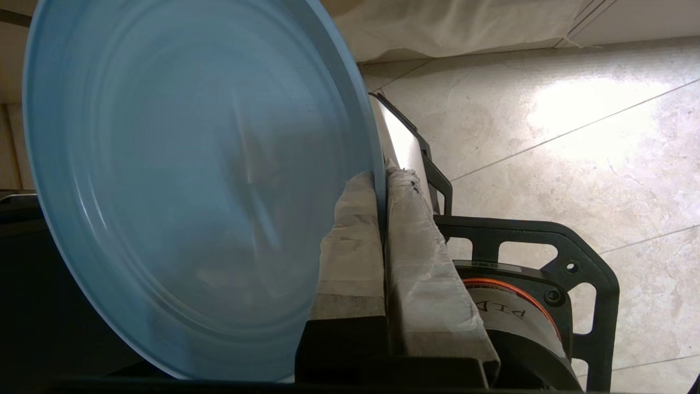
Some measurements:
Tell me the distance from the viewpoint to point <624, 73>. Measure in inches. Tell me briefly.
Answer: It's 34.8 in away.
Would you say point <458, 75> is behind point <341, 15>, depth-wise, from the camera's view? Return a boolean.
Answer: true
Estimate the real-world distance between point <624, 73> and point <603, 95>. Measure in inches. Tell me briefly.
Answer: Estimated: 2.6 in.
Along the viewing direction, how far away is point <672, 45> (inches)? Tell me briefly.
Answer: Close to 32.8 in.
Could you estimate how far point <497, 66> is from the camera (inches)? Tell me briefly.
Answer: Maybe 38.8 in.
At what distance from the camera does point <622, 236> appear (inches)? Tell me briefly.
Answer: Around 38.3 in.
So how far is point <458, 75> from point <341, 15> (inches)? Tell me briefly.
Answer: Roughly 22.7 in.
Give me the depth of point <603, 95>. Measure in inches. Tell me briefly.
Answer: About 35.9 in from the camera.
